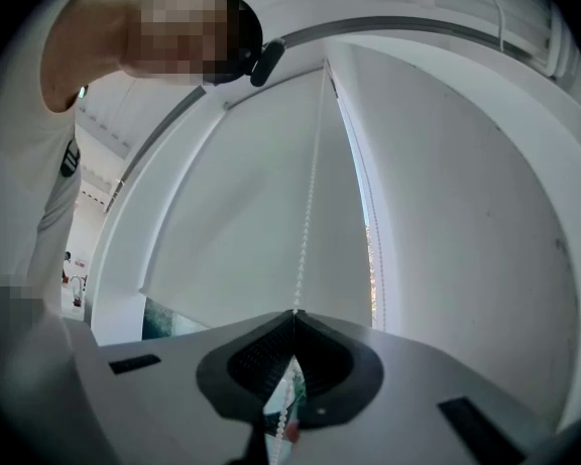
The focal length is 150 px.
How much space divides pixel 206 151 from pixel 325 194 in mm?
647

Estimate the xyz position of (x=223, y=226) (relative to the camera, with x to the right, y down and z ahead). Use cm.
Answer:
(-15.5, -1.4, 33.8)

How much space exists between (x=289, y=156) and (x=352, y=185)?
0.18 metres

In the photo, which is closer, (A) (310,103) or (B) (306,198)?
(B) (306,198)

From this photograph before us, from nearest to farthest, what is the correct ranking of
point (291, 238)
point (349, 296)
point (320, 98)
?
point (349, 296) → point (291, 238) → point (320, 98)

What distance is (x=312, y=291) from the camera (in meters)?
0.21

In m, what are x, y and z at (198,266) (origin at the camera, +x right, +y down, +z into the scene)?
(-0.214, 0.078, 0.319)

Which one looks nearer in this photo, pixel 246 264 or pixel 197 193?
pixel 246 264

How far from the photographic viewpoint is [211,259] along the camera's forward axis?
1.021 feet

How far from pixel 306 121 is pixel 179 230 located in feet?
1.69

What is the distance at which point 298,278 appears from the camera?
0.729ft

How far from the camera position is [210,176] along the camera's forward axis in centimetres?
47.7

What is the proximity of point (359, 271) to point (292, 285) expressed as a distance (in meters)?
0.10

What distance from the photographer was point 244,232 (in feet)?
1.00

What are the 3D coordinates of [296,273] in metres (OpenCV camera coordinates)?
(0.008, 0.063, 0.227)

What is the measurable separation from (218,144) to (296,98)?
1.271 feet

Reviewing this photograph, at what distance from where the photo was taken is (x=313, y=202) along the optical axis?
0.27 meters

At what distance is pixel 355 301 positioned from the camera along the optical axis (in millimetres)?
181

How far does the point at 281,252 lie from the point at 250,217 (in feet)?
0.37

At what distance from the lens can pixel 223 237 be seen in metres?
0.32

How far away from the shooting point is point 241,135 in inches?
20.80

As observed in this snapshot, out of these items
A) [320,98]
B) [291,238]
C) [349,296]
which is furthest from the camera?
[320,98]

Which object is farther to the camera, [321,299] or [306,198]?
[306,198]
